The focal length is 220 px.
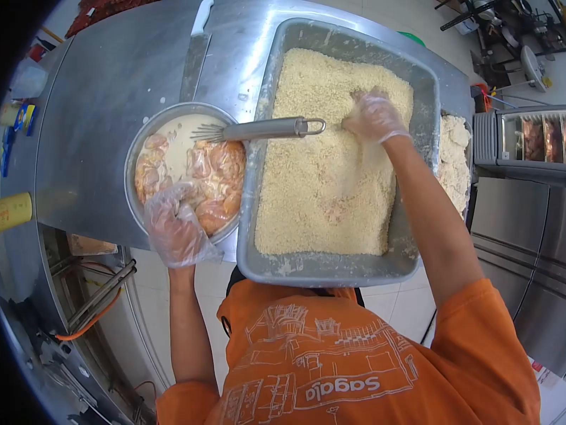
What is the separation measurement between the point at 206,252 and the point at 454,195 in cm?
61.4

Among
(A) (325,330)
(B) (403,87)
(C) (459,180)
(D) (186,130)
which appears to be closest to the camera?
(A) (325,330)

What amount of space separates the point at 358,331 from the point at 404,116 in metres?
0.426

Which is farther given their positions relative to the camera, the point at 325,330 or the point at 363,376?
the point at 325,330

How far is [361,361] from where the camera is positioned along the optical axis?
18.1 cm

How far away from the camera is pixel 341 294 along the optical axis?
1.455 feet

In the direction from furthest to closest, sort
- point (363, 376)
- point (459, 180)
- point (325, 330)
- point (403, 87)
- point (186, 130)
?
point (459, 180)
point (403, 87)
point (186, 130)
point (325, 330)
point (363, 376)

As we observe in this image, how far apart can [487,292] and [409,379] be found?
0.116 metres

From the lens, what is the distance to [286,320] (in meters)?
0.283

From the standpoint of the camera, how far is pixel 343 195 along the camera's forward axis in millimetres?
434

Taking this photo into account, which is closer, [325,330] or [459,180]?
[325,330]

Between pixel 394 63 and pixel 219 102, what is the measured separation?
0.376 m

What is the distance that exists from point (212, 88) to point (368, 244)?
48.9cm

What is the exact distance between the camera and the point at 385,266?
1.260 feet

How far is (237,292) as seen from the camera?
501 mm

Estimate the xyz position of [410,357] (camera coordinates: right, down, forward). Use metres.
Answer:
(0.127, 0.154, 0.161)

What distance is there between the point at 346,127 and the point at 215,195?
0.280 meters

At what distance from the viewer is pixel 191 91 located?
39.6 centimetres

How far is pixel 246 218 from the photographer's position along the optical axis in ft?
1.019

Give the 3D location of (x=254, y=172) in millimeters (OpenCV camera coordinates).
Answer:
(-40, -56, 302)

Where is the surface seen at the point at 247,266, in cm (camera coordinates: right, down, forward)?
(-5.6, 8.2, 32.4)

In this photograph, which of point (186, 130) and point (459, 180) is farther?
point (459, 180)

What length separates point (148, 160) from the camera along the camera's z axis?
31.3cm
